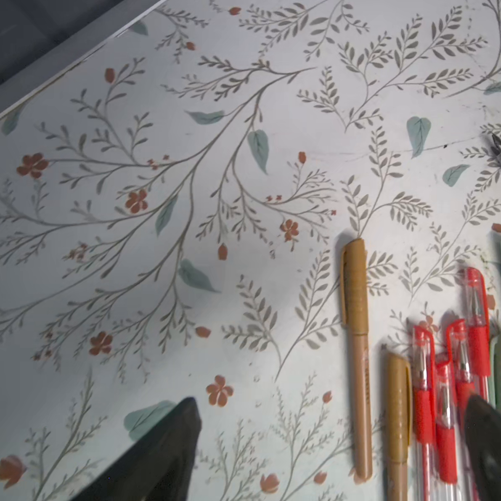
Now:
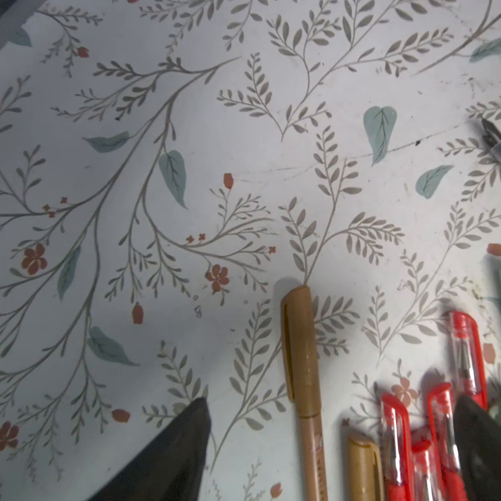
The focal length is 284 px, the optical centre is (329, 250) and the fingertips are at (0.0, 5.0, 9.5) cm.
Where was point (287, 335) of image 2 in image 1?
[344, 274]
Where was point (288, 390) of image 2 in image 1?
[341, 318]
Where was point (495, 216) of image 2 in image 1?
[498, 204]
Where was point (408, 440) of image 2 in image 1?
[433, 358]
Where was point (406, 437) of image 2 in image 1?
[432, 355]
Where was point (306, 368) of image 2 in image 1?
[358, 298]
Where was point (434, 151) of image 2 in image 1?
[457, 153]
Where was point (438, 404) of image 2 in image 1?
[455, 333]
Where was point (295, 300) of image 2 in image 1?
[352, 248]
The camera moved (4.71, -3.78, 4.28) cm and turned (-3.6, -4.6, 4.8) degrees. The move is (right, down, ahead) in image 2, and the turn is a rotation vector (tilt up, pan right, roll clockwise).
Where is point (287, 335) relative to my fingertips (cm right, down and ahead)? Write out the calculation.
Match in image 1: (344, 274)
Lens distortion: small
With the camera's turn undone = (344, 274) rotated by (3.6, 4.6, -4.8) degrees = (368, 254)
Shift in x = 368 − 287 = 81 px
Pixels from centre = 368 − 329 = 39 px
Depth = (focal length × move right − pixels from centre × move ahead) / shift = (284 × 4.71 − 39 × 4.28) / 81 = (1337.64 − 166.92) / 81 = 1170.72 / 81 = 14.5 cm
Right of the camera ≈ -2.1 cm
Down from the camera ≈ 4.1 cm
From the fingertips = (right, down, depth) − fingertips = (-2.1, 4.1, 14.5) − (0.0, 5.0, 9.5) = (-2.1, -0.9, 5.0) cm
Would the fingertips close on that exact spot? no
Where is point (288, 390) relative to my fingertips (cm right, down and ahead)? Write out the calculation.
Match in image 1: (341, 318)
Lens distortion: small
With the camera's turn undone = (341, 318) rotated by (3.6, 4.6, -4.8) degrees = (369, 298)
Shift in y = 298 − 390 = -92 px
Pixels from centre = 298 − 250 = 48 px
Depth = (focal length × move down − pixels from centre × move ahead) / shift = (284 × (-3.78) − 48 × 4.28) / (-92) = (-1073.52 − 205.44) / (-92) = -1278.96 / (-92) = 13.9 cm
Right of the camera ≈ -2.0 cm
Down from the camera ≈ 6.5 cm
From the fingertips = (right, down, depth) − fingertips = (-2.0, 6.5, 13.9) − (0.0, 5.0, 9.5) = (-2.0, 1.5, 4.4) cm
Would the fingertips close on that exact spot? no
